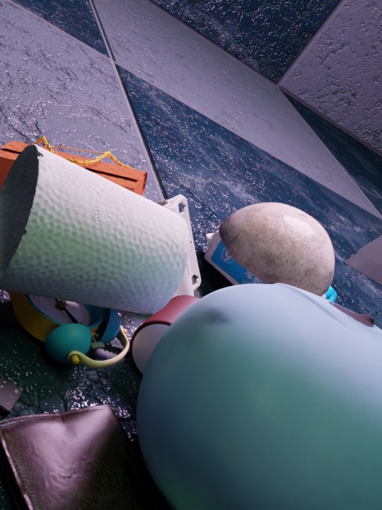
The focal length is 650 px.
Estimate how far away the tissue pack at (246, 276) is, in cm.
97.8
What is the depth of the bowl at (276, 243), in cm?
92.7
